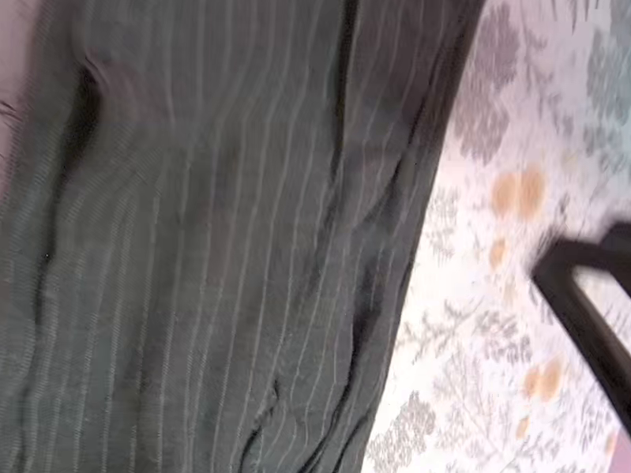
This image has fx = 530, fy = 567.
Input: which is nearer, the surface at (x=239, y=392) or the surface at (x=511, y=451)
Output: surface at (x=239, y=392)
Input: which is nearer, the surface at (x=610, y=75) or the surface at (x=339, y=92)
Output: surface at (x=339, y=92)
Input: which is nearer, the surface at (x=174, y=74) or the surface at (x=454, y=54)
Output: surface at (x=174, y=74)
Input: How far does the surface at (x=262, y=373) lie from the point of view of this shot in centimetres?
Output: 22.6
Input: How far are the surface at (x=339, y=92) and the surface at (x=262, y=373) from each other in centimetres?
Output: 12.4
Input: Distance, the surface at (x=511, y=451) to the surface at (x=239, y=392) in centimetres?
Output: 35.7
